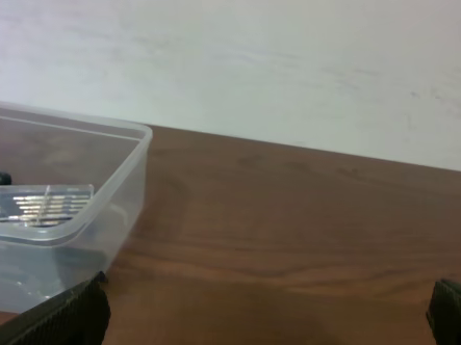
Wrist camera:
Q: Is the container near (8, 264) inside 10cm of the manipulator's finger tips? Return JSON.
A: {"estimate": false}
